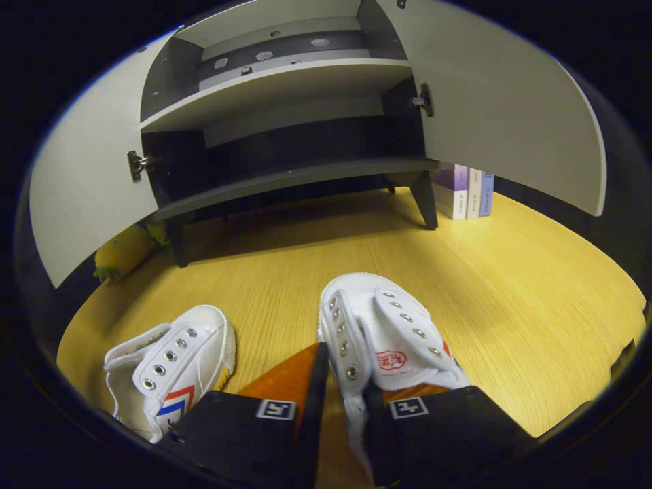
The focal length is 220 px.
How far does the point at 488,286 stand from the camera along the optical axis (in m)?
0.19

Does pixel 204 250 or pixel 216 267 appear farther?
pixel 204 250

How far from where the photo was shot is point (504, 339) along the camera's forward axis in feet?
0.42

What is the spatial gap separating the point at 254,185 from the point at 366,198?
0.34 m

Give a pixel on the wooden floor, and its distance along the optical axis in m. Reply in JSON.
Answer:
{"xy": [515, 291], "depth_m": 0.171}

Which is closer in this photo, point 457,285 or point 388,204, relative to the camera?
point 457,285

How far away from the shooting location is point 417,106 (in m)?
0.25

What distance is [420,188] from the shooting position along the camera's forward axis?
0.31 metres

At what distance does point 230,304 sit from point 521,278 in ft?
1.23

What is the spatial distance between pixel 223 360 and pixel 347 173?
28.3cm

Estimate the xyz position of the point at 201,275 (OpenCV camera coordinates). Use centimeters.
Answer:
(-21.7, 5.9, 33.0)

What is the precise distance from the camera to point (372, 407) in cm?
6.5

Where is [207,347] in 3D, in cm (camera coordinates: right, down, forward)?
(-10.0, 9.5, 14.1)

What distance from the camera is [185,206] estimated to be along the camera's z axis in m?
0.29

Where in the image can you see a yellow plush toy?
(121, 251)

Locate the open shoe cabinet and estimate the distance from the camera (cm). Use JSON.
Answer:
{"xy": [284, 174], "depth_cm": 31.1}

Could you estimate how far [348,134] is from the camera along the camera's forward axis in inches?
19.13

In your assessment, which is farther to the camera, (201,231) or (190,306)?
(201,231)

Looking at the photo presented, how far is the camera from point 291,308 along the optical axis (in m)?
0.23

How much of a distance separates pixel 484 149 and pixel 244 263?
1.221 feet
